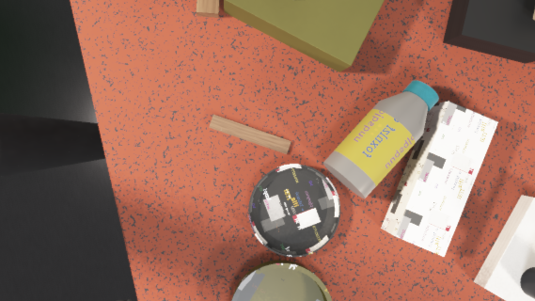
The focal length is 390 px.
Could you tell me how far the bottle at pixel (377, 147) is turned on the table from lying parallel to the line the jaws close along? about 48 deg
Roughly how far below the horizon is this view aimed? about 84 deg
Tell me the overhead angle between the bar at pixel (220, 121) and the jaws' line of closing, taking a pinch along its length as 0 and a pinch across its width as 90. about 18 deg
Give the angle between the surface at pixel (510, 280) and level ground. about 0 deg
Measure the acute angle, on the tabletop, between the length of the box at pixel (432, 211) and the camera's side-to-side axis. about 67 deg
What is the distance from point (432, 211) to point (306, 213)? about 12 cm
